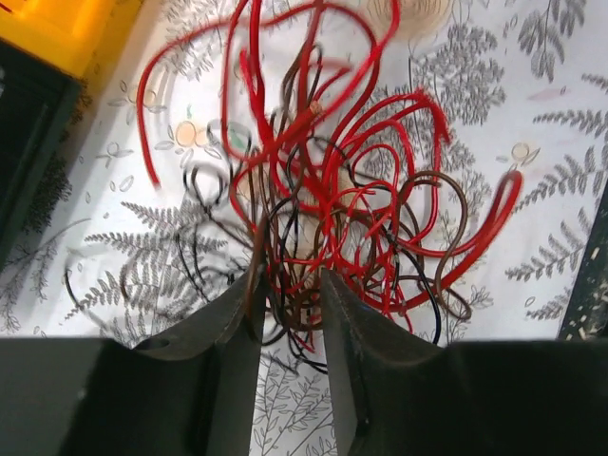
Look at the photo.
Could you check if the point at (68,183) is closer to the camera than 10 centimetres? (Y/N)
N
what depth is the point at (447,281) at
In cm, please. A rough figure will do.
17 centimetres
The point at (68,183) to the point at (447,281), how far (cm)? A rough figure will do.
20 centimetres
